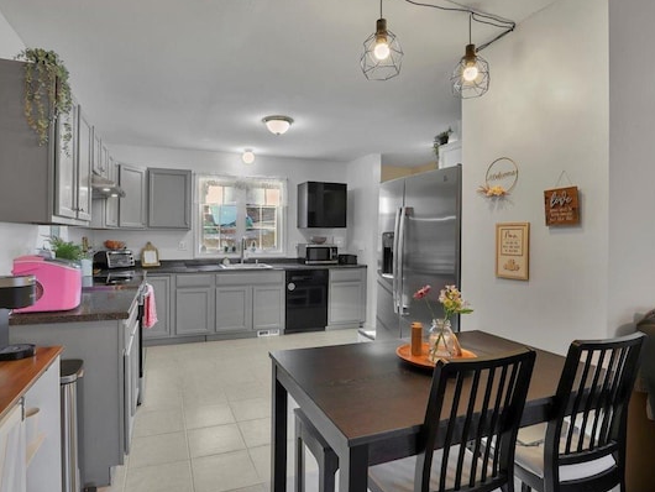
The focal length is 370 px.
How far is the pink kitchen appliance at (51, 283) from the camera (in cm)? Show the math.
Edge pixels: (11, 272), (81, 272)
Actual size ~ 37.2 cm
Size in pixels = 81 - 11 = 70 px
Distance from the camera = focal length * actual size / size in pixels = 370 * 37.2 / 70 = 196.6 cm
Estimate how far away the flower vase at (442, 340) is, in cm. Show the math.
Edge pixels: (435, 319), (435, 362)
Actual size ~ 18.4 cm
Size in pixels = 362 - 319 = 43 px
Distance from the camera = focal length * actual size / size in pixels = 370 * 18.4 / 43 = 158.3 cm
